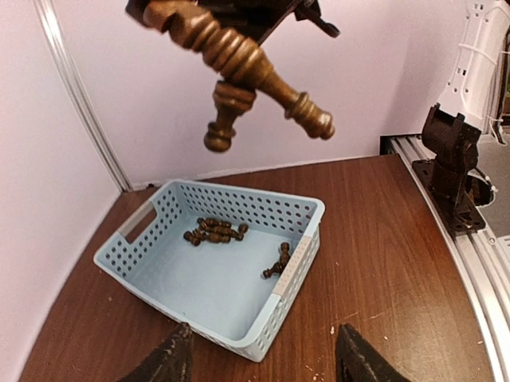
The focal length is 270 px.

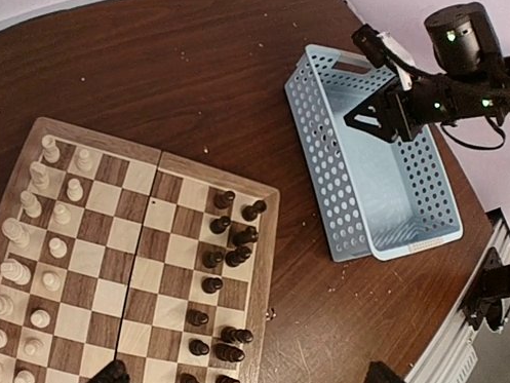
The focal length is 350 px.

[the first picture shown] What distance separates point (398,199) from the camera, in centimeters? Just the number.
42.0
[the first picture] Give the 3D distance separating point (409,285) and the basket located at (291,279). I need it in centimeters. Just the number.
16.7
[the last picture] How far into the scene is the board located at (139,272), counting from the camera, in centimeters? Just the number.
30.4
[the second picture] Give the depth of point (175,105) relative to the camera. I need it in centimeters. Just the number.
41.5
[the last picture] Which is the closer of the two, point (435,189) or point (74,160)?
point (74,160)
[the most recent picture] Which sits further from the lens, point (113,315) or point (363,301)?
point (363,301)
